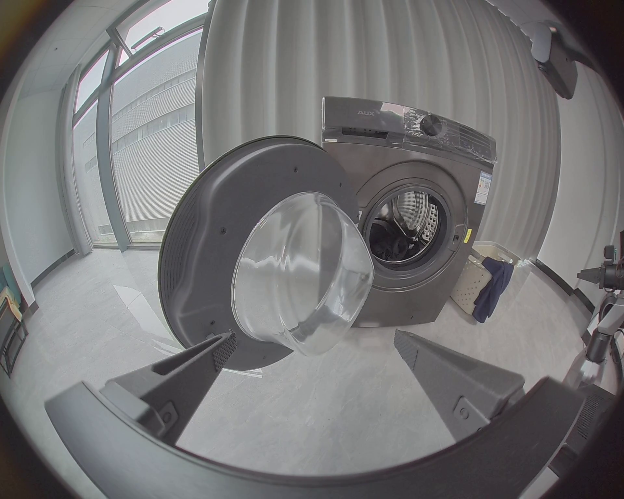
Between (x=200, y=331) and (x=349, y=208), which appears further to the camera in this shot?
(x=349, y=208)

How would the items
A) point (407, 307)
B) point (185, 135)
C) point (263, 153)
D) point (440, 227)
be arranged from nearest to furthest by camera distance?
point (263, 153) → point (440, 227) → point (407, 307) → point (185, 135)

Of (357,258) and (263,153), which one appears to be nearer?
(263,153)

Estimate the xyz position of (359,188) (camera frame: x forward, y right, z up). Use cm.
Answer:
(44.1, 13.2, 16.7)

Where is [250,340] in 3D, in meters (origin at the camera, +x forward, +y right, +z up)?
(0.254, -0.102, -0.155)

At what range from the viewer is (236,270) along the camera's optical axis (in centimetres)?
19.9

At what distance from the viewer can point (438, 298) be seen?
609 mm

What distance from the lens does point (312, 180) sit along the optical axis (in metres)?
0.256

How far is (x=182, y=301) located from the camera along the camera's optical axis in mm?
155

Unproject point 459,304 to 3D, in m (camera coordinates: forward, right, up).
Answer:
(0.769, 0.872, -0.328)

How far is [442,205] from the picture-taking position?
0.439 m

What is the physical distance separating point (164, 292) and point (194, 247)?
0.068m

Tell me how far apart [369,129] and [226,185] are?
38.7cm

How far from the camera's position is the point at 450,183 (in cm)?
40.8

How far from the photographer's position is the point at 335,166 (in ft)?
0.952

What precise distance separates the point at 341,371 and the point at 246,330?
0.497m

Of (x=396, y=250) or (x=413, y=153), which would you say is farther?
(x=396, y=250)

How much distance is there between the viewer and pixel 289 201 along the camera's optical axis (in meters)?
0.233

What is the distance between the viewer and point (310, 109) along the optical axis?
732 millimetres

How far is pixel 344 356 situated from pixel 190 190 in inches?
28.14

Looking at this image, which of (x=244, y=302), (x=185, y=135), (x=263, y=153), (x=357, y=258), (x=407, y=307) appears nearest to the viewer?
(x=263, y=153)

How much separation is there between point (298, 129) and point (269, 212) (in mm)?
825

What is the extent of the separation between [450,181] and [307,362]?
804 mm
